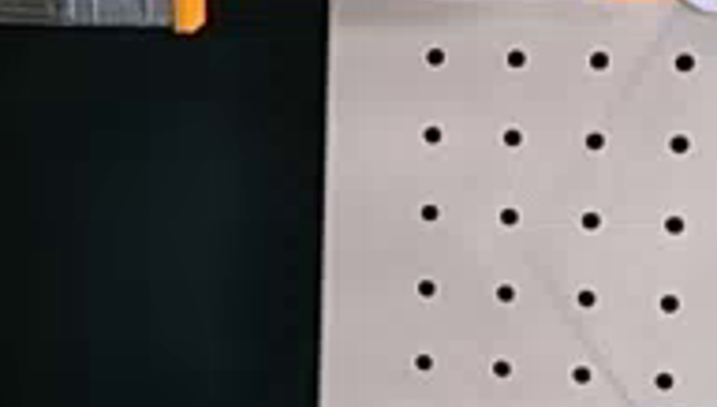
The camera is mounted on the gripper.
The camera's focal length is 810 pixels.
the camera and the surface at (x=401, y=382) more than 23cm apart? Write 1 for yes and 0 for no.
1
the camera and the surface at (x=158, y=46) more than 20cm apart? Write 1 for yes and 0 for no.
1
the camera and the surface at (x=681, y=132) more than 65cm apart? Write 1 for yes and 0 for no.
0
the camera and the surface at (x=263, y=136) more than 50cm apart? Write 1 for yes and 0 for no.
0
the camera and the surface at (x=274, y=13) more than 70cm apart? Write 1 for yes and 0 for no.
0
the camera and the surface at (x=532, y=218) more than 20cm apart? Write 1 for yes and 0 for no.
1
